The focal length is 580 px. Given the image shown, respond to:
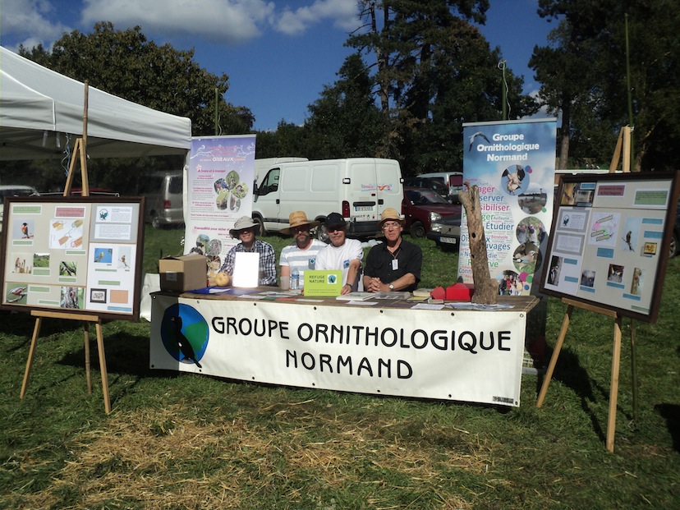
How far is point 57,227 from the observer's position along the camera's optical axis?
4500 millimetres

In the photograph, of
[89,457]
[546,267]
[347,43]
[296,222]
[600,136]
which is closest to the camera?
[89,457]

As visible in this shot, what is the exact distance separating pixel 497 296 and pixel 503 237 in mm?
1151

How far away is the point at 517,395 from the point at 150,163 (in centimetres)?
646

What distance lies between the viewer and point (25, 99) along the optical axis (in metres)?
5.51

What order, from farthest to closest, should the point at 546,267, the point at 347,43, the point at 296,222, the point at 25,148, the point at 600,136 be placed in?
the point at 347,43 > the point at 600,136 > the point at 25,148 > the point at 296,222 > the point at 546,267

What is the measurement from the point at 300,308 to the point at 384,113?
29.6 m

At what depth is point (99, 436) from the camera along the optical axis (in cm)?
395

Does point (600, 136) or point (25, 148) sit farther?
point (600, 136)

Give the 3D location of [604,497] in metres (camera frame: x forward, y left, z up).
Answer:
(3.14, -1.43, -1.31)

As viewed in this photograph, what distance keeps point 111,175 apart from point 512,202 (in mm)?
6176

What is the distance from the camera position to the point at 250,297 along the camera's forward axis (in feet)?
15.6

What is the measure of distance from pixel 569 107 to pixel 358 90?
14.0 metres

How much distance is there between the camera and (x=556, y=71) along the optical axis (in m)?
35.6

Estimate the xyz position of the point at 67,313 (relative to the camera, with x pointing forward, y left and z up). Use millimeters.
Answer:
(4391, 2066, -442)

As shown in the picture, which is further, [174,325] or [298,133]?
[298,133]

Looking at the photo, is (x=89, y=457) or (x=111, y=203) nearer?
(x=89, y=457)

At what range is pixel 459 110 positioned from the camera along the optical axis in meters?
33.2

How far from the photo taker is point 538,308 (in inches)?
200

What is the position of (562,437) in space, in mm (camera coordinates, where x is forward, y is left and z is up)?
(3859, -1487, -1216)

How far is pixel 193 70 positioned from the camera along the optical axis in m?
25.6

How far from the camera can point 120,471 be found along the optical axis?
3.47 metres

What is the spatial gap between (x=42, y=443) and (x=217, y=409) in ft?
3.86
